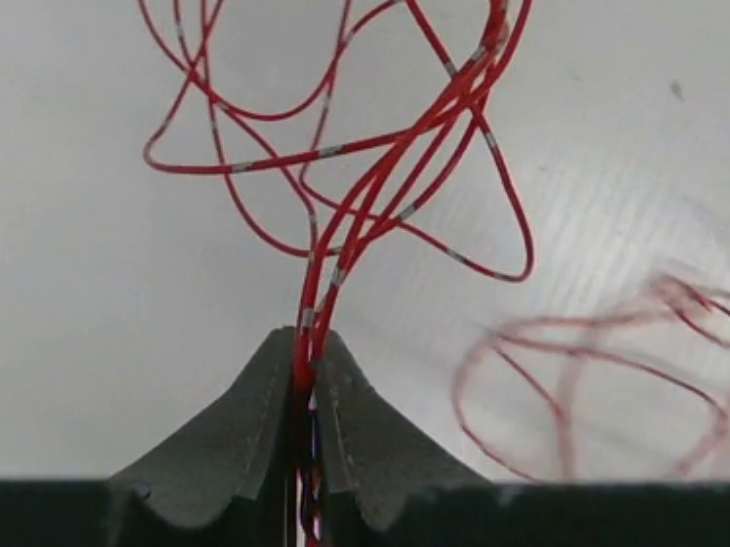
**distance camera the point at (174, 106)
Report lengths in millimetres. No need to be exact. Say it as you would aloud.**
two hundred eighty-four millimetres

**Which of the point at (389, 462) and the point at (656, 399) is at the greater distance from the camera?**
the point at (656, 399)

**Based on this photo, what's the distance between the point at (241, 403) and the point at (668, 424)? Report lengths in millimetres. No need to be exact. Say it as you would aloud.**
two hundred twenty-eight millimetres

